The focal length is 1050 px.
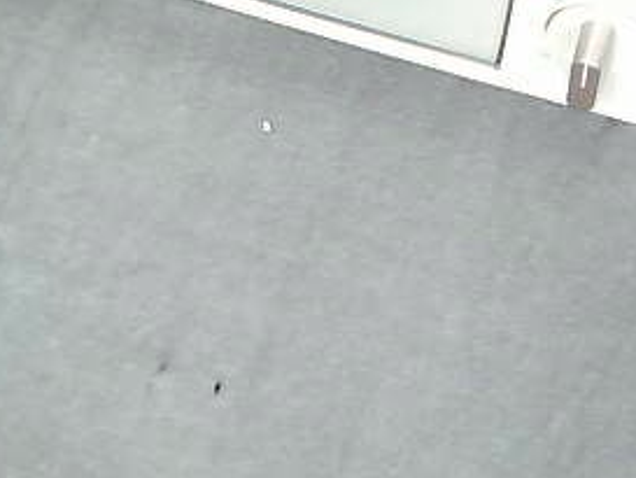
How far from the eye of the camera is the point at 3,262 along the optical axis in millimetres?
439

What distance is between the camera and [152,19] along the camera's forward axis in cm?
47.3

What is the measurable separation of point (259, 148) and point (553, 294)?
0.447 ft

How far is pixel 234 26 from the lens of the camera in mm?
470

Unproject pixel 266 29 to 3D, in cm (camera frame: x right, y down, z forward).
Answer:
(-2.3, -9.1, 46.9)

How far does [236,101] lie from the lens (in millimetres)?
458

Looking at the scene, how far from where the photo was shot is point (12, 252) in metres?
0.440

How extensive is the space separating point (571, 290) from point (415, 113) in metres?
0.099

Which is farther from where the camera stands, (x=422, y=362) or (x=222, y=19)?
(x=222, y=19)

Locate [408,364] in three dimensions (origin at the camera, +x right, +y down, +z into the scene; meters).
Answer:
(0.036, 0.050, 0.416)

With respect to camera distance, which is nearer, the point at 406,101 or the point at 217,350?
the point at 217,350

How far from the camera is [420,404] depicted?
1.345 ft

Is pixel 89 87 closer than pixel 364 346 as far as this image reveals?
No

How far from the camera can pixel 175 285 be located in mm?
432

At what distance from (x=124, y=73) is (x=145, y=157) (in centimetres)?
4.1

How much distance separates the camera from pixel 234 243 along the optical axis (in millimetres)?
436

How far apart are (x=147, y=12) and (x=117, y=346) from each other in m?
0.152

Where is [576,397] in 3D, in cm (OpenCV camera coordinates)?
(10.1, 6.2, 40.8)

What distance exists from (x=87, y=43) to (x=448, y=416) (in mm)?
227

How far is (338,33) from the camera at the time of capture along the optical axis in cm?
43.1

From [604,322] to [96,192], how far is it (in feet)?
0.709
